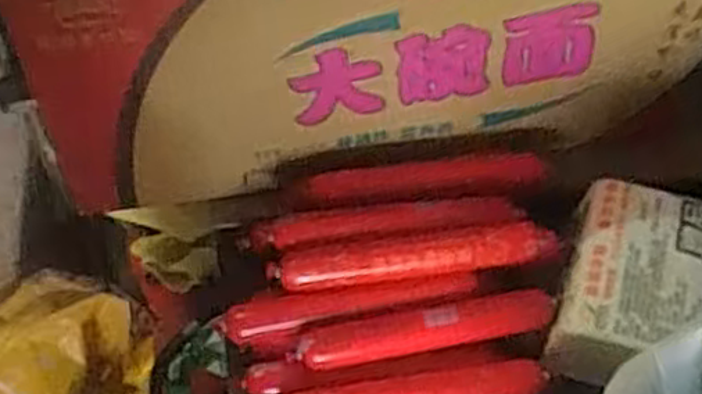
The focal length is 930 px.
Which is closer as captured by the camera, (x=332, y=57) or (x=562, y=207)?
(x=332, y=57)

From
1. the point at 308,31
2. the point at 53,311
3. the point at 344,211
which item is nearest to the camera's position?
the point at 308,31

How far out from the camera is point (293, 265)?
23.51 inches

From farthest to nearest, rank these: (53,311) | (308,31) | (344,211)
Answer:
(53,311), (344,211), (308,31)

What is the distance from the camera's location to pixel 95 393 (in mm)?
1126

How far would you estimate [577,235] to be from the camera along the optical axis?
0.618 metres

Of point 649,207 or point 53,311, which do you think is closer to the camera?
point 649,207

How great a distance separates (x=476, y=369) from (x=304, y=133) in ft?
0.640

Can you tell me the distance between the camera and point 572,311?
0.582m

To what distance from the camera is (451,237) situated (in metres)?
0.599

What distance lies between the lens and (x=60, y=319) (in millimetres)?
1106

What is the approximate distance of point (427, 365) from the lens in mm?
589

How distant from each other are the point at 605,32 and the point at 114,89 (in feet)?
1.019

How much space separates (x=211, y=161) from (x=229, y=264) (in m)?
0.359

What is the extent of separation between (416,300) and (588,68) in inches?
7.52

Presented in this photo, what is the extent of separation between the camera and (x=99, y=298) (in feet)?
3.632

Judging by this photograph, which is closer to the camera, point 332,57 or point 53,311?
point 332,57

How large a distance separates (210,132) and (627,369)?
0.303 metres

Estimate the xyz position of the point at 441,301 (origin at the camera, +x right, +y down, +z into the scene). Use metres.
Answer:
(0.058, 0.067, 0.594)

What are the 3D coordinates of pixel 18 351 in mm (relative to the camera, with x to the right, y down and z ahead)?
(-399, 186, 1112)

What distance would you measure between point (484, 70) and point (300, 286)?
184 mm

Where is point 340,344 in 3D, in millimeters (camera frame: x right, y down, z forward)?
(-7, 94, 592)

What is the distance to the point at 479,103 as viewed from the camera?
0.633 metres
